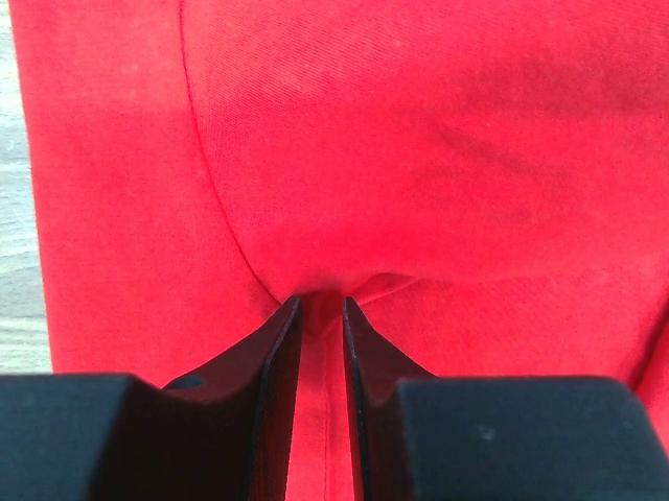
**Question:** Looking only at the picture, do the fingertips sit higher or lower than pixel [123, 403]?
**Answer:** The fingertips are higher in the picture.

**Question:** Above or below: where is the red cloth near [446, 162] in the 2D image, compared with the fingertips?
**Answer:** In the 2D image, the red cloth near [446, 162] is above the fingertips.

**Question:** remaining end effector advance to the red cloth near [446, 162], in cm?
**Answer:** About 3.6 cm along the axis.

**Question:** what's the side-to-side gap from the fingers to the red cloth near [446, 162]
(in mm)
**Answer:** Just about 45 mm right.

